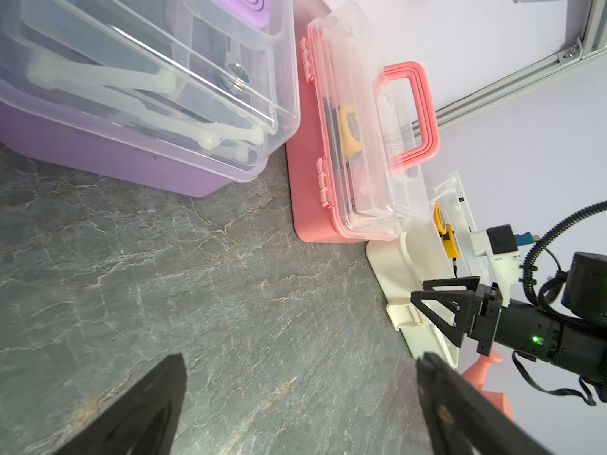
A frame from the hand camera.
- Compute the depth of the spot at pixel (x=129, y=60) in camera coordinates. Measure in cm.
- 11.3 cm
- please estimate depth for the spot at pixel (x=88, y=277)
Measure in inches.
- 6.5 in
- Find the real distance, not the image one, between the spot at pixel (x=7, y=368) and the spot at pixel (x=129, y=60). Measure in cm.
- 16.4 cm
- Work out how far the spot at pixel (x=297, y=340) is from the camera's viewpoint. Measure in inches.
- 11.6 in
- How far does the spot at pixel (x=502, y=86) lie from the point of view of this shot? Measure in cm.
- 61.5 cm
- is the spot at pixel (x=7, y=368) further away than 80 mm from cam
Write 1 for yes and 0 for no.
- 1
